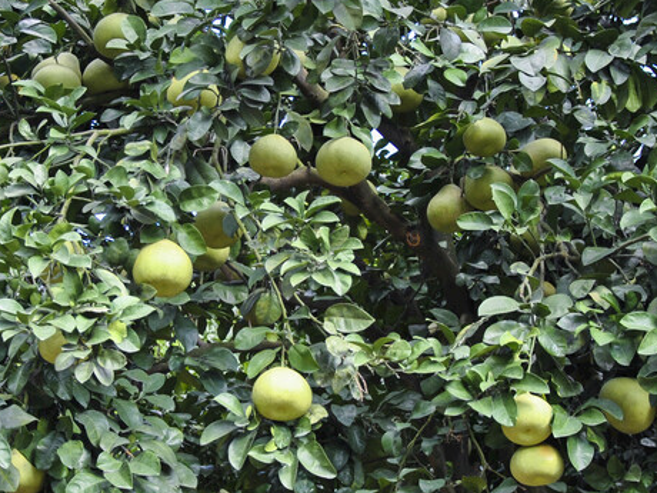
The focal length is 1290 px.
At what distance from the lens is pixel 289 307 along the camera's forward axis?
402 centimetres

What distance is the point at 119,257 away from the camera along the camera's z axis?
3.43m

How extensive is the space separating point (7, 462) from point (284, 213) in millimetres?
1047

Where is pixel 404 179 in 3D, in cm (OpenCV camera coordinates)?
(30, -27, 520)

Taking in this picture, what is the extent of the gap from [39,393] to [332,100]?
1.20m

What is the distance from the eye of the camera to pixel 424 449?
3743 mm

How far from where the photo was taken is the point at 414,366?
3463mm

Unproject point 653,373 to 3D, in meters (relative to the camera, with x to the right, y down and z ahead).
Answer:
(0.81, 0.32, 3.28)

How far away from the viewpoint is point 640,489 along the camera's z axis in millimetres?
3565

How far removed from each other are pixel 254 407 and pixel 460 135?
3.69 feet

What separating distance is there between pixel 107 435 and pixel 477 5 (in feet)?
5.86

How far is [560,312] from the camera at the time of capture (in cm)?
345

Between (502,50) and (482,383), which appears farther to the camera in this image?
(502,50)

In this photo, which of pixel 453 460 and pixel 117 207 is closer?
pixel 117 207

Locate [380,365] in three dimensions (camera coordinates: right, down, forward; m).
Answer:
(0.15, 0.34, 3.67)

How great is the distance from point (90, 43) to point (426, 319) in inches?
61.6

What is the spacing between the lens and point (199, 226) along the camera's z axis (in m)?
3.74

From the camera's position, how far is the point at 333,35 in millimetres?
3975

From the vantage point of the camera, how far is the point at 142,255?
3303 mm

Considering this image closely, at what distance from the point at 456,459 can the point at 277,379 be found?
1420 millimetres
